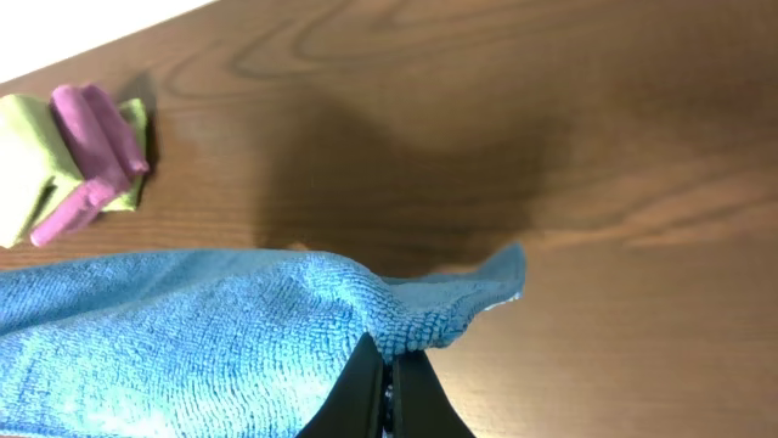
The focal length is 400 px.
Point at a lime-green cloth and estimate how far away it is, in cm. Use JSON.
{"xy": [130, 108], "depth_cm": 50.8}
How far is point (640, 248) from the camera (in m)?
0.288
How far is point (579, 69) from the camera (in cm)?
32.4
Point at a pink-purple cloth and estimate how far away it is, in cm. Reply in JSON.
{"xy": [99, 134], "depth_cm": 45.7}
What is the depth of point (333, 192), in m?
0.394
